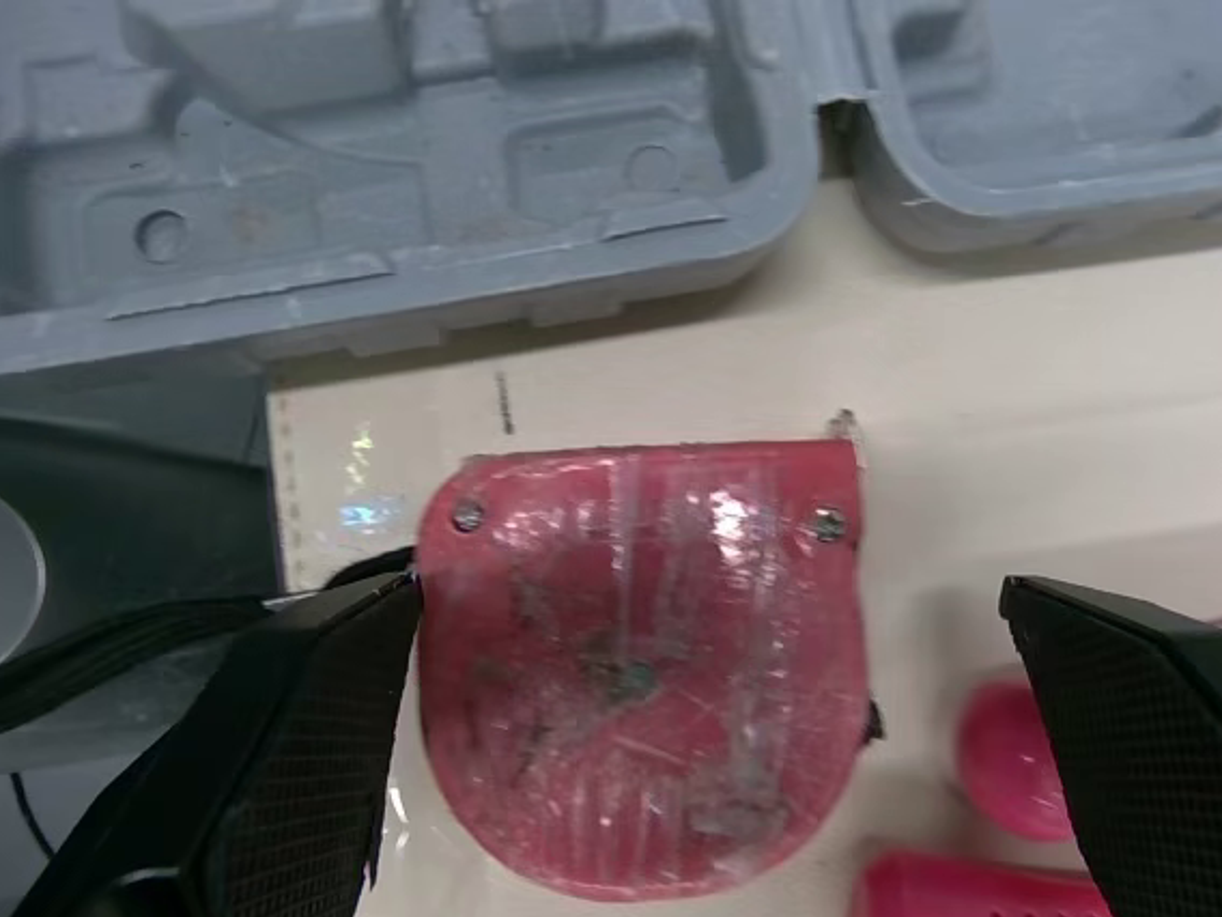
Give me the width of the pink D-shaped tape measure, please.
(A) 5.2 cm (B) 1.9 cm (C) 1.2 cm (D) 3.2 cm
Answer: (A) 5.2 cm
the depth at the pink D-shaped tape measure?
(A) 30.4 cm (B) 17.3 cm (C) 9.8 cm (D) 5.6 cm
Answer: (C) 9.8 cm
